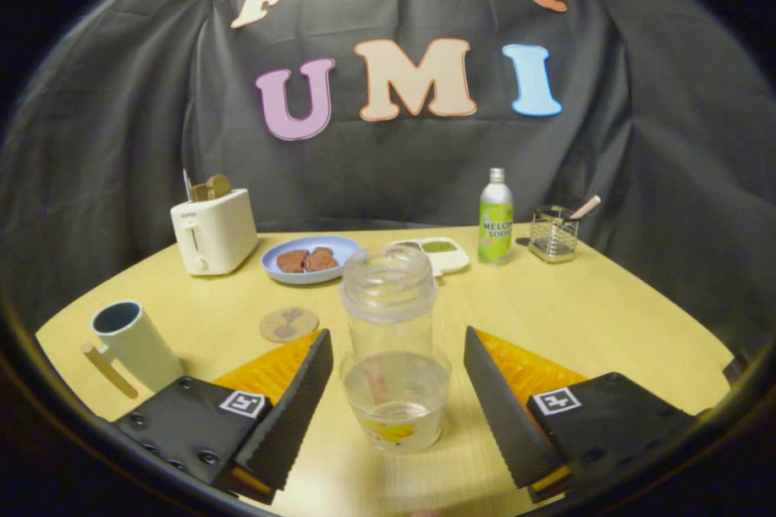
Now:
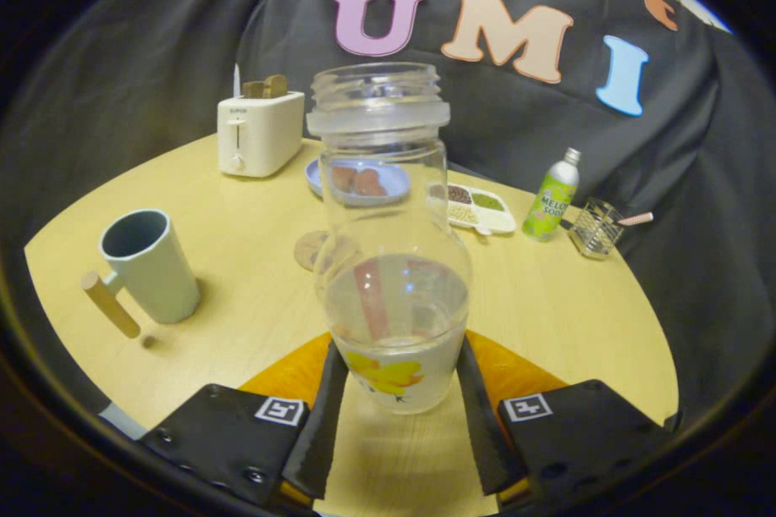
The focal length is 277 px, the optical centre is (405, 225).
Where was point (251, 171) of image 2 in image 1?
[214, 269]
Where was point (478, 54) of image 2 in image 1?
[394, 110]
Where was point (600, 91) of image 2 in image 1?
[516, 104]
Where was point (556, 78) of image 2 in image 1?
[471, 108]
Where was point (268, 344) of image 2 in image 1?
hidden
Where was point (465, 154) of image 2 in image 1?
[413, 210]
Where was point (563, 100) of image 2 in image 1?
[485, 126]
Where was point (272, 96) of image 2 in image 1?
[217, 197]
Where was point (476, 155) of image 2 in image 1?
[424, 207]
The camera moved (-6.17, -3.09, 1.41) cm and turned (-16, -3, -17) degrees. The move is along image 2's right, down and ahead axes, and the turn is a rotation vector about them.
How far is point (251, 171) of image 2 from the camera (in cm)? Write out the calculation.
Same point in image 1: (214, 269)
Lens distortion: too large to triangulate
Depth by eye ≈ 47.4 cm
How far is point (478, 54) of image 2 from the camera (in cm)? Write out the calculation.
Same point in image 1: (394, 110)
Lens distortion: too large to triangulate
Depth by eye ≈ 61.5 cm
